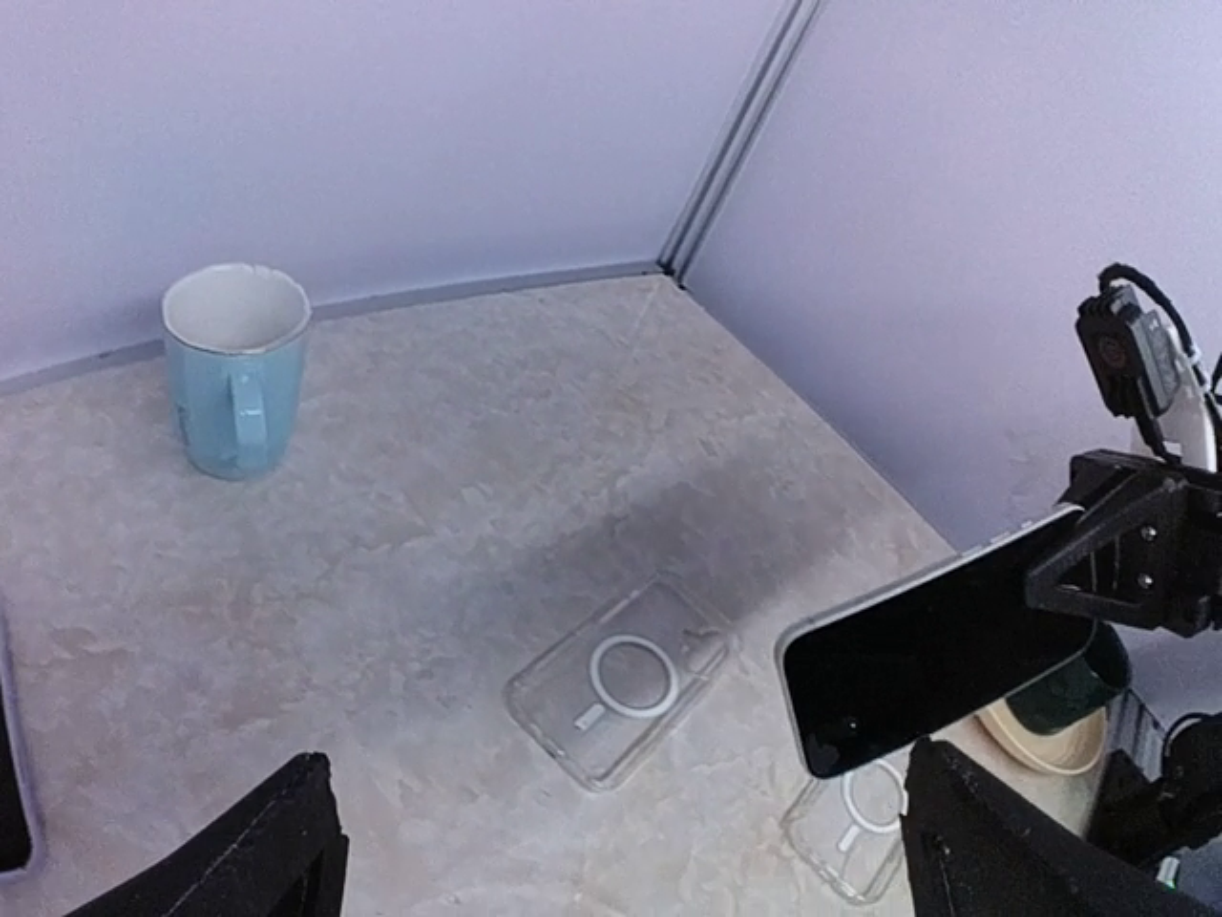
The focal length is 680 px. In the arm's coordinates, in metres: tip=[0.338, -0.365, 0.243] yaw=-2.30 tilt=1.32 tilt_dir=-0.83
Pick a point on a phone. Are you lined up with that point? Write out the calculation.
Phone: at (898, 663)
Spot straight below the gripper: below the image
Gap right in the image ≈ 0.135 m
Gap up in the image ≈ 0.082 m
Image right, in the arm's axes = (cos(yaw), sin(yaw)) = (cos(-2.30), sin(-2.30)) = (-0.666, -0.746)
Image up, in the arm's axes = (-sin(yaw), cos(yaw)) = (0.746, -0.666)
Move = gap right × image right + gap up × image up = 0.135 × (-0.666, -0.746) + 0.082 × (0.746, -0.666) = (-0.029, -0.155) m
Goal = tip + move = (0.338, -0.365) + (-0.029, -0.155) = (0.309, -0.520) m
Length of the move = √((-0.029)² + (-0.155)²) = 0.158 m
Lined up (within 0.02 m)? 0.158 ≥ 0.02, so no
